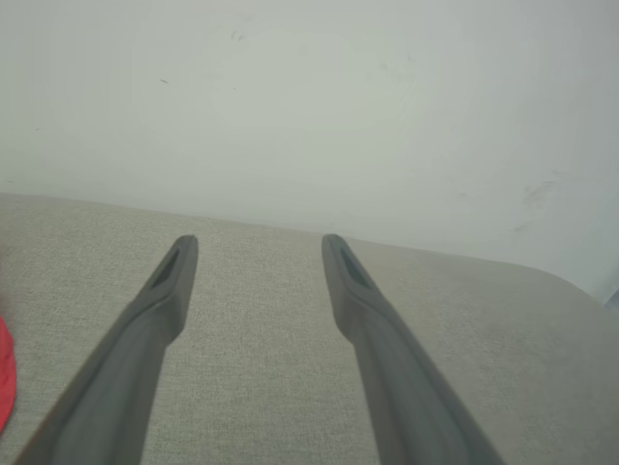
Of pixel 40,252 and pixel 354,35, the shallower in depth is pixel 40,252.
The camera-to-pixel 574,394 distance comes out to 34.4 cm.
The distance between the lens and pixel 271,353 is 26.9 cm.
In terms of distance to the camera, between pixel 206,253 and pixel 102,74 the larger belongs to pixel 102,74.
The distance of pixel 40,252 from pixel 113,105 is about 31.5 cm.
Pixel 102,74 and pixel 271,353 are 50.9 cm apart.
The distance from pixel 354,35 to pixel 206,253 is 43.6 cm.
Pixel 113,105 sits 48.6 cm from the camera.
